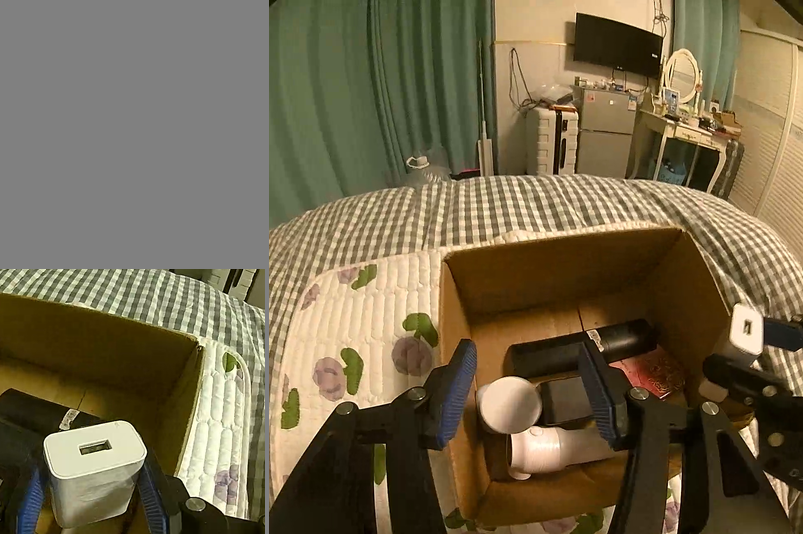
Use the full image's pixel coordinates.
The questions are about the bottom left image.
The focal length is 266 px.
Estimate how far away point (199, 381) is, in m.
0.165
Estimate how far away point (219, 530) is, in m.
0.063
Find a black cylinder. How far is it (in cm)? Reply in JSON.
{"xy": [46, 414], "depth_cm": 25.3}
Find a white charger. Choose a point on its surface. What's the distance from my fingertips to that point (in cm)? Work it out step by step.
Where the fingertips would meet: at (95, 457), depth ≈ 12.9 cm
White charger: at (93, 461), depth ≈ 9.9 cm
Ahead = object depth − fingertip depth = 9.9 − 12.9 = -3.0 cm
Right of the fingertips ≈ -0.1 cm
Down from the fingertips ≈ -0.7 cm
Distance = √(ahead² + right² + down²) = √((-3.0)² + (-0.1)² + (-0.7)²) = 3.1 cm
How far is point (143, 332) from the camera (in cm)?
19.9
